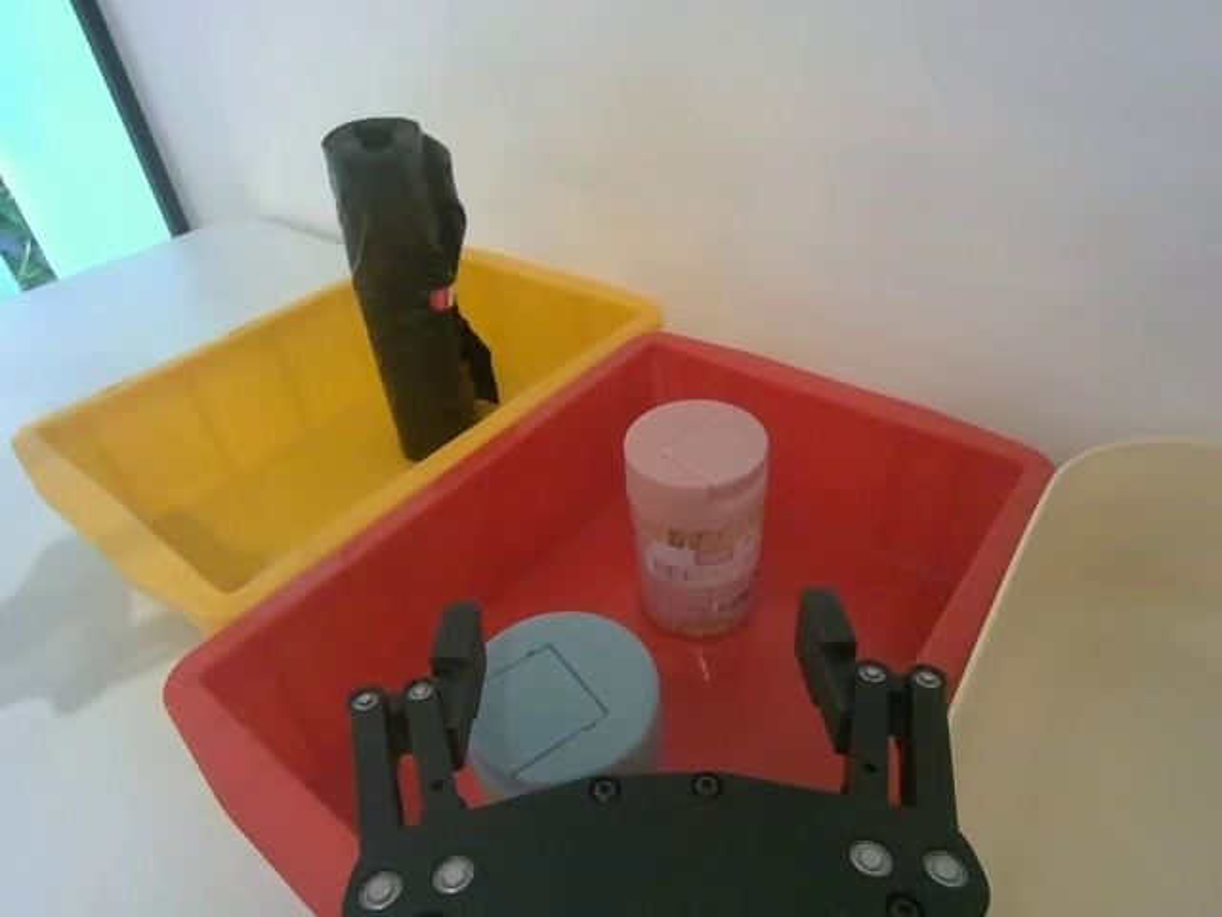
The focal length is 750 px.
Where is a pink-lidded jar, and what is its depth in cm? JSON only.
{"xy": [694, 453], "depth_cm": 25.1}
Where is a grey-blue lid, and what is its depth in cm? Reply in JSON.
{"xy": [569, 686], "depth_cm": 18.3}
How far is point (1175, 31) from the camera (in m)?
0.25
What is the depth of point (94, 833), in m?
0.25
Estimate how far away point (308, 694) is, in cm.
24.3
